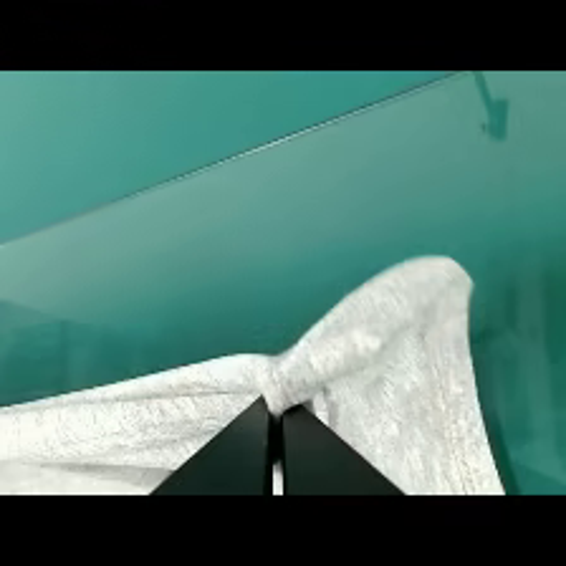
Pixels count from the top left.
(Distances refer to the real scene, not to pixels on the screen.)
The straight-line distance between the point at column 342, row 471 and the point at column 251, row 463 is 19 millimetres.
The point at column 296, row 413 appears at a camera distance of 147 millimetres.
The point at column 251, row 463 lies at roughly 121 millimetres from the camera.
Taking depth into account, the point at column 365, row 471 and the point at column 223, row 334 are 289 millimetres apart.
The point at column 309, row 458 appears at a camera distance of 121 millimetres.
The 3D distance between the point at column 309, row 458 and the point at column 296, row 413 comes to 27 millimetres.
